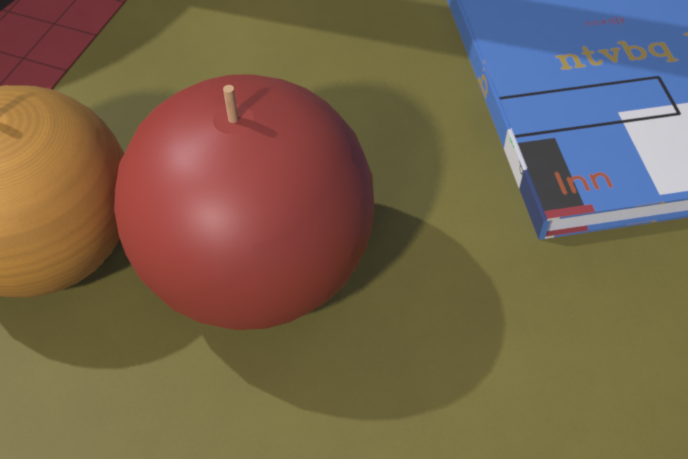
Taking the surface at [161, 281] as the reference, how far behind it is the surface at [403, 256] in depth?

0.049m

Work out which of the surface at [167, 453] and the surface at [618, 164] is closer to the camera.

The surface at [167, 453]

Say the depth of the surface at [552, 445].

0.230m

Is the surface at [295, 328] less than 0.11m out from the lens? (yes/no)

No

Distance of the surface at [538, 278] from the lens?

0.261m

